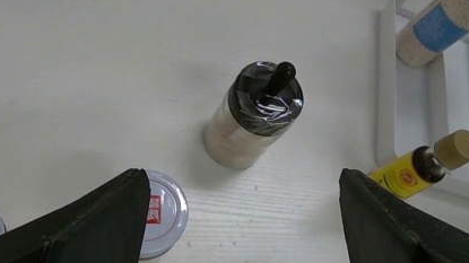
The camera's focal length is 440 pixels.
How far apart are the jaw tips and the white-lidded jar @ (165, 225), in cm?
Roughly 18.0 centimeters.
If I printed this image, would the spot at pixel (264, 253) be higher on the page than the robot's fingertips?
No.
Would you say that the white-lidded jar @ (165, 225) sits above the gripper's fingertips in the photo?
No.
